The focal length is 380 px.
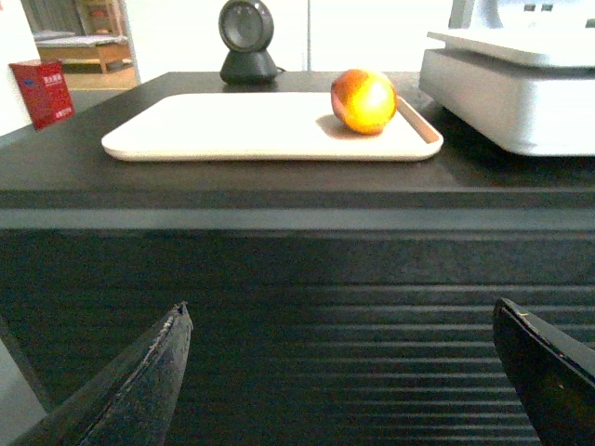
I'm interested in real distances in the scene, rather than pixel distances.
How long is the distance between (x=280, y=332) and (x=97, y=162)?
0.741ft

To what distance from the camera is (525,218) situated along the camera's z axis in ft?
0.930

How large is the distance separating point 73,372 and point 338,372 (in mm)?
263

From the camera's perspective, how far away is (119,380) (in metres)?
0.071

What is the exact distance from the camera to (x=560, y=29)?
554mm

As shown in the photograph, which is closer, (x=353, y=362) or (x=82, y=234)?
(x=82, y=234)

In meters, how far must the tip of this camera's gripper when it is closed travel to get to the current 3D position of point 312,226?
0.195

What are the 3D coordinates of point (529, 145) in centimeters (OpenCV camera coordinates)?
(16.9, -6.6, 28.4)

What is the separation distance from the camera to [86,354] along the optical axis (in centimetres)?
35.7

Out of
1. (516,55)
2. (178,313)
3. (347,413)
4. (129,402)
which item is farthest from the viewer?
(347,413)

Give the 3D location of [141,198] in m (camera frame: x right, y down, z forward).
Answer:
(-0.126, -0.025, 0.284)

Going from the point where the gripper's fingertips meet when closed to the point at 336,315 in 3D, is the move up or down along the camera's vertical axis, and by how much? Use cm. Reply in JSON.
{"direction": "down", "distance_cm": 5.1}

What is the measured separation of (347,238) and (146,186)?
0.160 m

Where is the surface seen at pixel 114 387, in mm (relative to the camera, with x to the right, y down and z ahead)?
(-36, 29, 70)

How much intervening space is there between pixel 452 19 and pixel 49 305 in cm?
68.3

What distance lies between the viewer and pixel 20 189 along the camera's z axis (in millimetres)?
286

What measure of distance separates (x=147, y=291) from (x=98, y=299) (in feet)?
0.156

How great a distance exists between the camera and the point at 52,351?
1.171 ft

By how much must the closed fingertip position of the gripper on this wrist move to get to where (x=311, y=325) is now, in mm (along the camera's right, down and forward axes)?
(-4, 62, 233)

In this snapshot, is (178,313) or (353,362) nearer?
(178,313)

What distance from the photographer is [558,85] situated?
0.262 metres

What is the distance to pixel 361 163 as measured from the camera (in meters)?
0.323

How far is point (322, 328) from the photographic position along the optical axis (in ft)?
1.100

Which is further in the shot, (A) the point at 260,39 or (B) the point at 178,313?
(A) the point at 260,39

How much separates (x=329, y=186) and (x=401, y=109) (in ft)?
0.767

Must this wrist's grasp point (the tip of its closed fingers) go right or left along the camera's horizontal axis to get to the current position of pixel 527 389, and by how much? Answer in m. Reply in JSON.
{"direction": "right", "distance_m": 0.042}

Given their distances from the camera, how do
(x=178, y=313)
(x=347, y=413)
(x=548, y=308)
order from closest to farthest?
(x=178, y=313) < (x=548, y=308) < (x=347, y=413)
